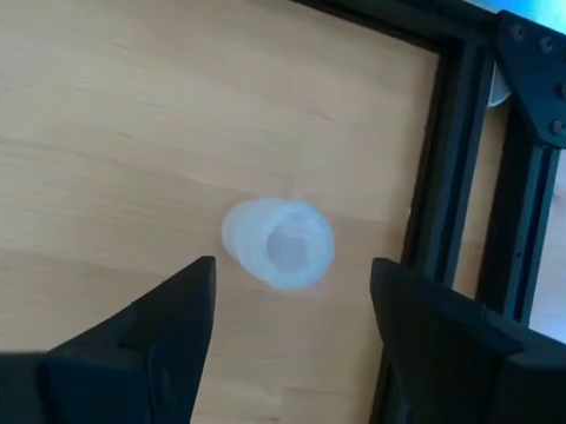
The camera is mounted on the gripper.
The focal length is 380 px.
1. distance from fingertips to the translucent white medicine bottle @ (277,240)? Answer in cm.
Approx. 2.6 cm.
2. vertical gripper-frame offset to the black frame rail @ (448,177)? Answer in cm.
Up: 0.2 cm.
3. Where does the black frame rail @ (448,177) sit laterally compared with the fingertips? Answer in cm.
Right: 9.1 cm.
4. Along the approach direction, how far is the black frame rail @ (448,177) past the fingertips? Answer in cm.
Approx. 10.2 cm.
